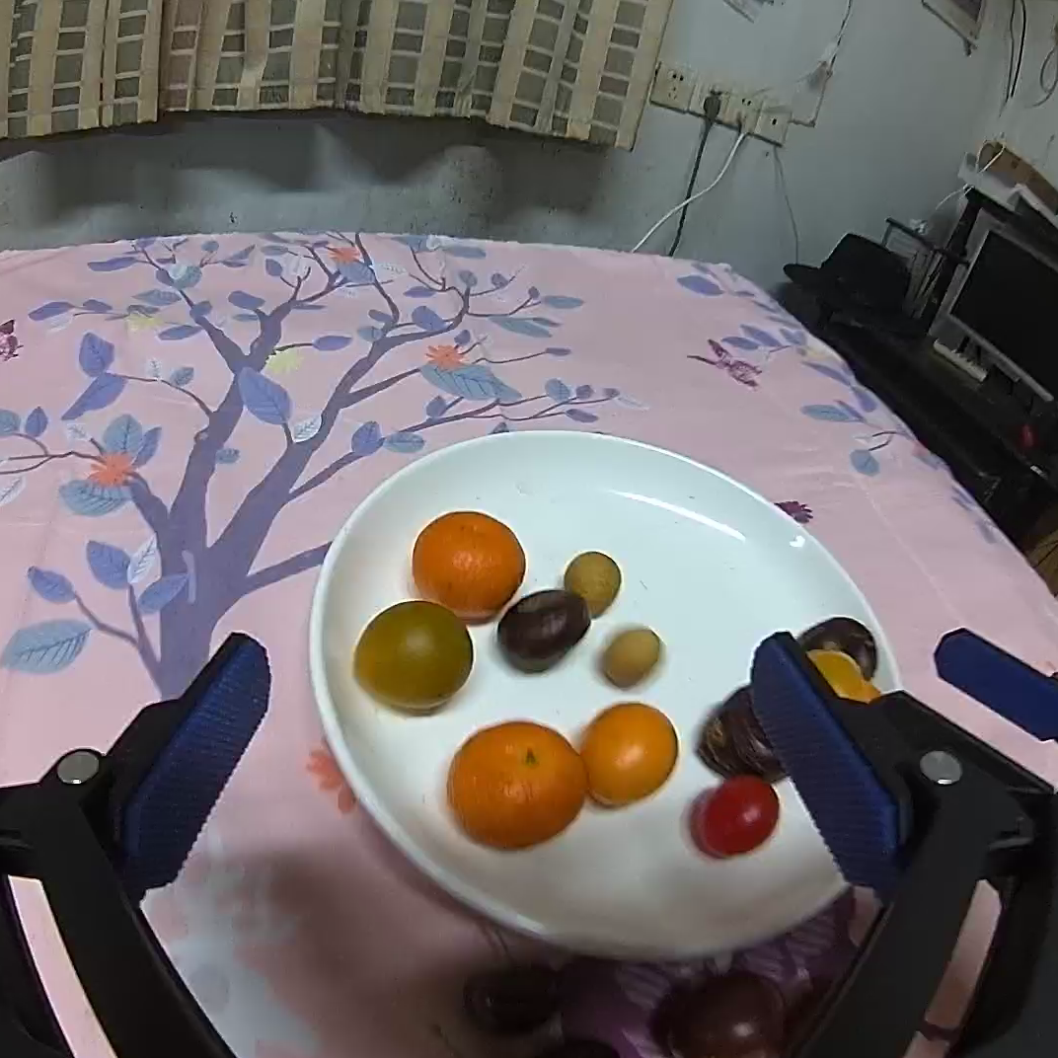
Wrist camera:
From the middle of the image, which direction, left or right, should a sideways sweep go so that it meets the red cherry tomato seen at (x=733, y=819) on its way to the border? right
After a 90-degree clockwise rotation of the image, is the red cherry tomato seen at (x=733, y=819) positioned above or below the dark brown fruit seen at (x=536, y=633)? below
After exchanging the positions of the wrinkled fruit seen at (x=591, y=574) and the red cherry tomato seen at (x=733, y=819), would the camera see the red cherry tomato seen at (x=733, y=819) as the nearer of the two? no
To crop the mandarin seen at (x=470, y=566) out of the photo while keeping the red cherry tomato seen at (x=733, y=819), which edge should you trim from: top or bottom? top
